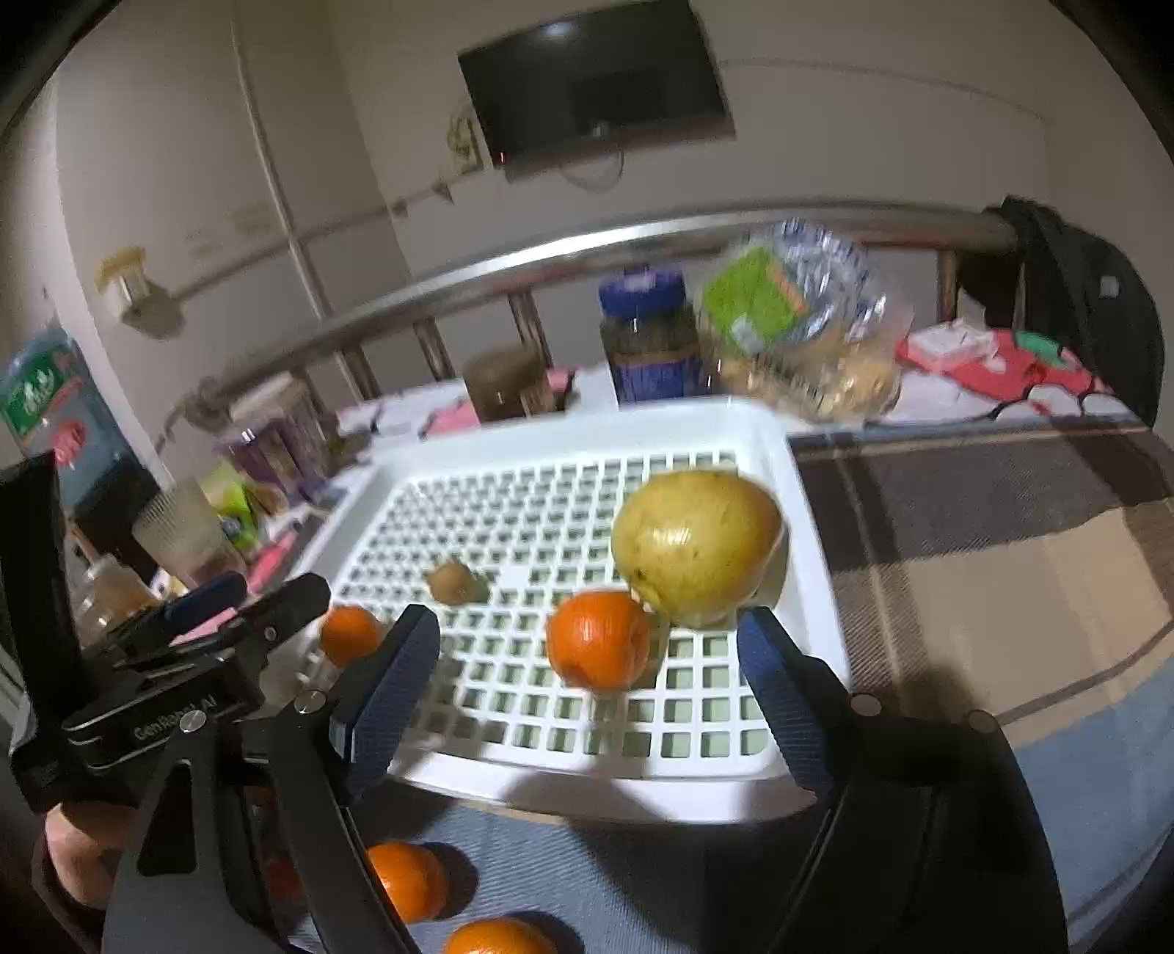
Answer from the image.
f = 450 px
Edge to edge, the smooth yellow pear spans 6 centimeters.
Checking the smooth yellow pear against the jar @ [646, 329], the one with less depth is the smooth yellow pear.
